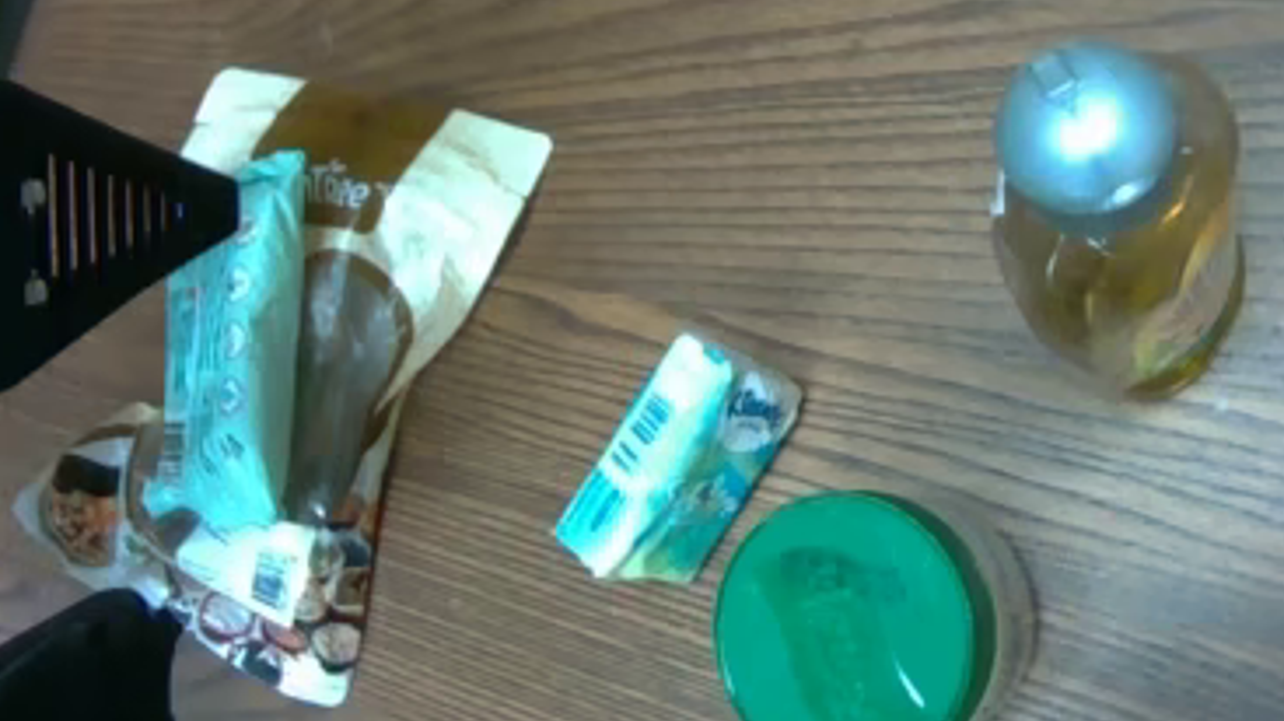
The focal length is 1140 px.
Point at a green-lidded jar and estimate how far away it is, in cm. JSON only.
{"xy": [876, 607], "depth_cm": 26.6}
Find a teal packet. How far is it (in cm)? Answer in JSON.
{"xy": [704, 425], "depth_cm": 32.9}
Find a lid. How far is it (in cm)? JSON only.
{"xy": [1086, 110], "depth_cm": 19.1}
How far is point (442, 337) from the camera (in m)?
0.428
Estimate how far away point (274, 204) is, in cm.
39.1
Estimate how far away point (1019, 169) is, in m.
0.196
